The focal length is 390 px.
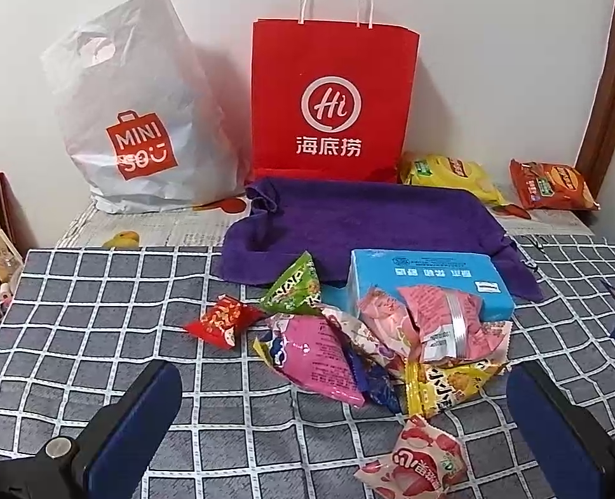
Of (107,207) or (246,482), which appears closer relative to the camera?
(246,482)

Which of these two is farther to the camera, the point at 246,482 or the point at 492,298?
the point at 492,298

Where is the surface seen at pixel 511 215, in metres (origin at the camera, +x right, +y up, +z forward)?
(0.349, 0.060, 0.607)

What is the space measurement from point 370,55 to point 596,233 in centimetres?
63.5

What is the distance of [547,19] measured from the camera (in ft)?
1.714

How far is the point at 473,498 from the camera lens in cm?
23.1

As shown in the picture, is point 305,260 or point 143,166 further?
point 143,166

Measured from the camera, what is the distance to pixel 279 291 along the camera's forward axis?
0.379 meters

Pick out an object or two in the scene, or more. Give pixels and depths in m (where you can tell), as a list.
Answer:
- purple towel [371, 224]: 0.542 m
- white Miniso plastic bag [136, 116]: 0.467 m
- red paper bag [333, 103]: 0.525 m
- blue box [429, 276]
- pink strawberry packet [413, 468]: 0.237 m

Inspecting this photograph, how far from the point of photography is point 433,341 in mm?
277

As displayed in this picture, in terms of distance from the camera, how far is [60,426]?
25.7 cm

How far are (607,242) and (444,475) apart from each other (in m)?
0.549

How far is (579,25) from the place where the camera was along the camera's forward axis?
0.519 m

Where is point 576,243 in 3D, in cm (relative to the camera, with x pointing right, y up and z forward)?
(43.2, 1.0, 52.3)

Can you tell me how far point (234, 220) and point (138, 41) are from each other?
0.926 feet

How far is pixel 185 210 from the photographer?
0.569 meters

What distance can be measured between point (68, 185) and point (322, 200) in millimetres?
522

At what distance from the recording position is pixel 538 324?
38.3 cm
